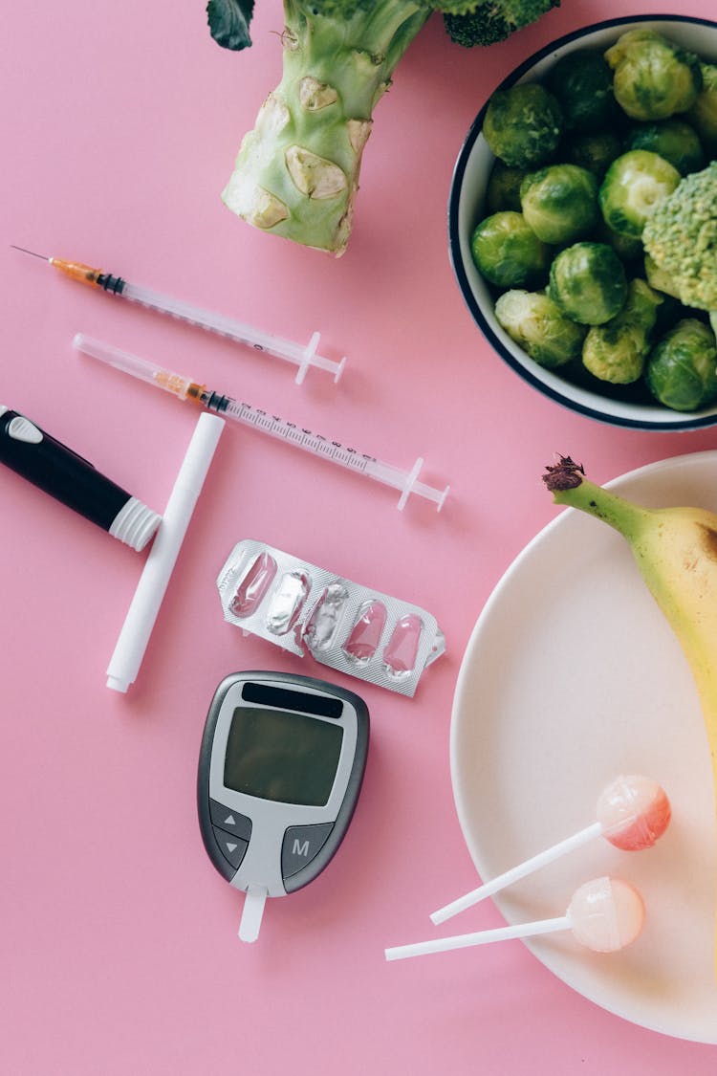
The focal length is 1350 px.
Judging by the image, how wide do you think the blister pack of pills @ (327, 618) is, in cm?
Approximately 2.9cm.
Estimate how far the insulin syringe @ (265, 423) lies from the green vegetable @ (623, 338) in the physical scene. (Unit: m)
It comes to 0.131m.
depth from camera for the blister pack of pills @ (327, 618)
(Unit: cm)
Roughly 47.2cm.
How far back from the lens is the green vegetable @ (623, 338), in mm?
412mm, roughly.
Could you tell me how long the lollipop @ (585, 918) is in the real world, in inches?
Best guess, 3.3in.
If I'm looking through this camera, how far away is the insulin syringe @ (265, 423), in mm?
About 473mm.
